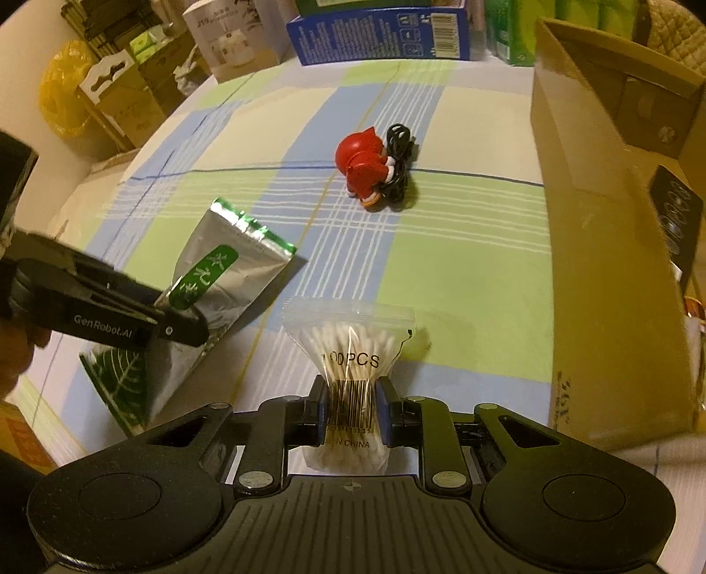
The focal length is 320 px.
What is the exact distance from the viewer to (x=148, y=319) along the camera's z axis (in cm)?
14.5

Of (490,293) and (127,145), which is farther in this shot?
(127,145)

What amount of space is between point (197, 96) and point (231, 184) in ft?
1.199

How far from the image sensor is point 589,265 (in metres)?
0.127

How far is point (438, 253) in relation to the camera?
0.769ft

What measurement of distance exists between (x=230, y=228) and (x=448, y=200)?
0.173 m

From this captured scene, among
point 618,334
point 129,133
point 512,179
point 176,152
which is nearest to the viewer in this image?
point 618,334

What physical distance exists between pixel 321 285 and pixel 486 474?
0.192 m

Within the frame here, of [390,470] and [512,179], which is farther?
[512,179]

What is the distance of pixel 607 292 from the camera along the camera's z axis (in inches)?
4.08

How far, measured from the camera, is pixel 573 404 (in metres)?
0.126

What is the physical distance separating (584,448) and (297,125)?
41.0cm

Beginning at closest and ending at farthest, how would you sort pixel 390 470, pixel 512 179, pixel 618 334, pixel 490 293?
pixel 618 334 → pixel 390 470 → pixel 490 293 → pixel 512 179

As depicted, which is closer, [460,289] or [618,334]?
[618,334]

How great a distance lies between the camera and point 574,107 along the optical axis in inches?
5.15

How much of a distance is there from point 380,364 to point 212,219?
167 millimetres

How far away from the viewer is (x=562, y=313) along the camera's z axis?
171 mm

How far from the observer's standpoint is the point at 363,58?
0.409 metres

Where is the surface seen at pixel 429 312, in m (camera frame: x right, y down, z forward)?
(0.052, 0.003, 0.215)

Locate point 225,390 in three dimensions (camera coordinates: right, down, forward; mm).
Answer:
(-90, 60, 221)

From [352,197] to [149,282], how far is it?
0.724 feet

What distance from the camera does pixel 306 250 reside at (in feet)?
0.863

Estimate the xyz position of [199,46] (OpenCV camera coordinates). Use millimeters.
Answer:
(-278, -479, 416)
